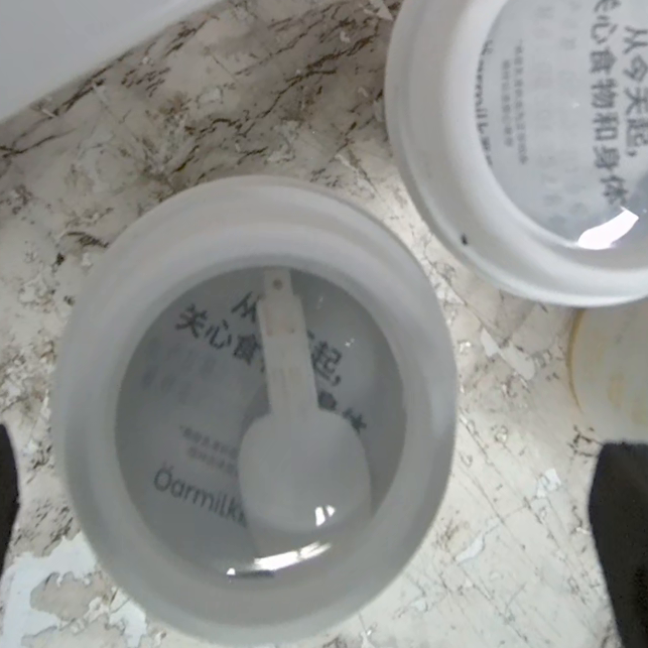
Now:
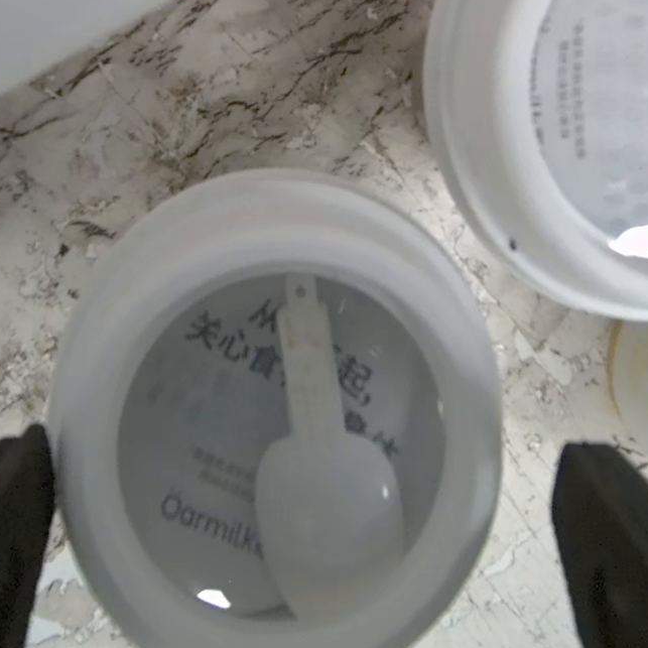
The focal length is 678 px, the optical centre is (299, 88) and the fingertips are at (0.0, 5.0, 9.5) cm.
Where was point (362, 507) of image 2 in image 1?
[333, 476]
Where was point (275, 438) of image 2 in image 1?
[256, 417]
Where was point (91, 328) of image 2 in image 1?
[86, 325]
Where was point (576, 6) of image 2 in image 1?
[516, 30]
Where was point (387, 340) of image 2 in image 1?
[354, 325]
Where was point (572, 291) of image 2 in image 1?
[516, 280]
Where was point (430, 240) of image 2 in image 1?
[399, 243]
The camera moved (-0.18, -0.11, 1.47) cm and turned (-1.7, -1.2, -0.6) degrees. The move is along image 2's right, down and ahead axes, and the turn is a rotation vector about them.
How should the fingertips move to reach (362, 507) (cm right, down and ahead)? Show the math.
In image 1: (333, 476)
Lens distortion: small
Corrected for the turn = (333, 476) rotated by (1.7, 1.2, 0.6) degrees = (343, 451)
Shift in y = 451 - 507 = -56 px
Pixels from centre = 451 - 88 = 363 px
Depth = (focal length * move down - pixels from centre * move ahead) / shift = (678 * (-0.11) - 363 * 1.47) / (-56) = (-74.58 - 533.61) / (-56) = -608.19 / (-56) = 10.9 cm
Right of the camera ≈ 1.0 cm
Down from the camera ≈ 6.3 cm
From the fingertips = (right, down, depth) - fingertips = (1.0, 6.3, 10.9) - (0.0, 5.0, 9.5) = (1.0, 1.3, 1.4) cm
Between the fingers? maybe
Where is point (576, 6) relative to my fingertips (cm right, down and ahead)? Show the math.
In image 1: (516, 30)
Lens distortion: small
Corrected for the turn = (516, 30) rotated by (1.7, 1.2, 0.6) degrees = (533, 12)
Shift in x = 533 - 576 = -43 px
Pixels from centre = 533 - 299 = 234 px
Depth = (focal length * move right - pixels from centre * move ahead) / shift = (678 * (-0.18) - 234 * 1.47) / (-43) = (-122.04 - 343.98) / (-43) = -466.02 / (-43) = 10.8 cm
Right of the camera = (x - centre x) * depth / focal length = (576 - 299) * 10.8 / 678 = 4.4 cm
Down from the camera = (y - centre y) * depth / focal length = (6 - 88) * 10.8 / 678 = -1.3 cm
From the fingertips = (right, down, depth) - fingertips = (4.4, -1.3, 10.8) - (0.0, 5.0, 9.5) = (4.4, -6.3, 1.3) cm
Between the fingers? no
